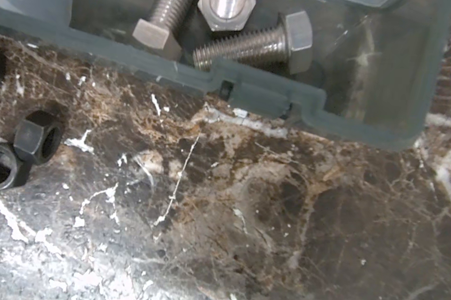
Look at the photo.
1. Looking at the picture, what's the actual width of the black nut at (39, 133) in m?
0.021 m
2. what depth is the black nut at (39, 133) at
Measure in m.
0.144 m
